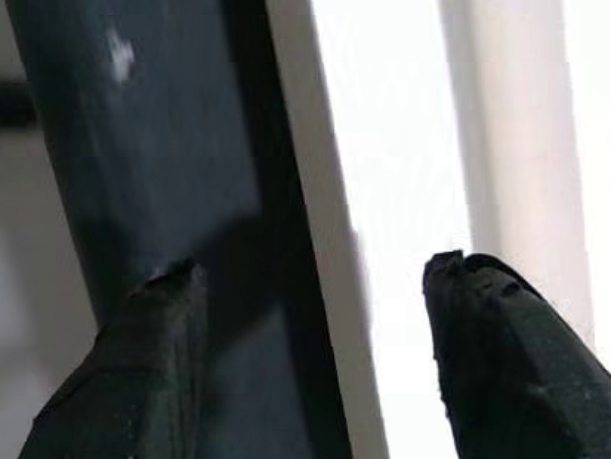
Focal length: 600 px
Between pixel x=98, y=141 and pixel x=447, y=110, which is nearer the lens? Reply in plain English.
Comparing pixel x=447, y=110 and pixel x=98, y=141, the smaller distance from the camera belongs to pixel x=98, y=141.
Between pixel x=31, y=12 and pixel x=451, y=59, which is nearer the lens? Reply in plain English.
Comparing pixel x=451, y=59 and pixel x=31, y=12, the smaller distance from the camera belongs to pixel x=31, y=12.
Between pixel x=98, y=378 and pixel x=170, y=197, which is nearer the lens? Reply in plain English.
Comparing pixel x=170, y=197 and pixel x=98, y=378, the smaller distance from the camera belongs to pixel x=98, y=378.
Could you check if pixel x=224, y=165 is closer to the camera than 3 in? (yes/no)
no
I want to know how far pixel x=98, y=141 is from pixel x=31, y=12. (Unit: inches) Reply in plain English.
Between pixel x=98, y=141 and pixel x=31, y=12, the distance is 1.3 in.
How far apart, point to point, are pixel x=447, y=110 and pixel x=224, y=165? (Unit: inches) Reply in plain English.
distance from pixel x=447, y=110 to pixel x=224, y=165 is roughly 2.4 in
